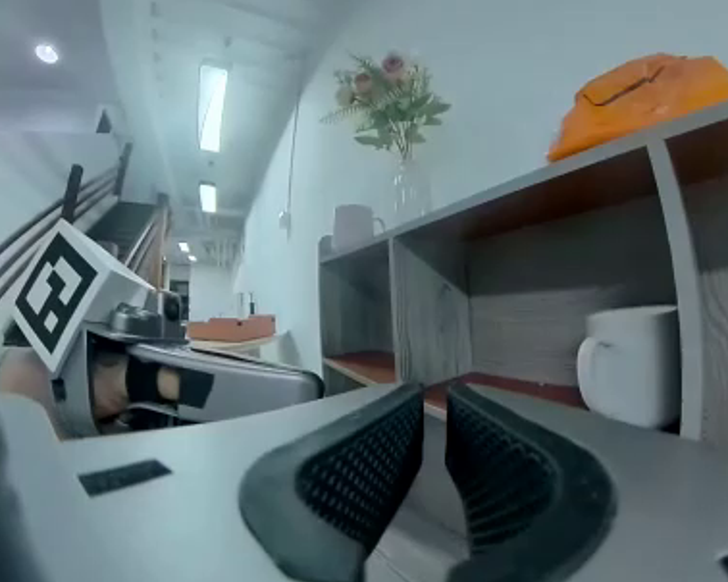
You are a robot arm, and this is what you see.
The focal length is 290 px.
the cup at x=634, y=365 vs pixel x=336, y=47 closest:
The cup at x=634, y=365.
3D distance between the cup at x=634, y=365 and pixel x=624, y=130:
174 millimeters.
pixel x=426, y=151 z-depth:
513 millimeters.
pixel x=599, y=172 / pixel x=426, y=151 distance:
408 millimeters.
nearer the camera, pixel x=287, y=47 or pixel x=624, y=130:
Pixel x=624, y=130.
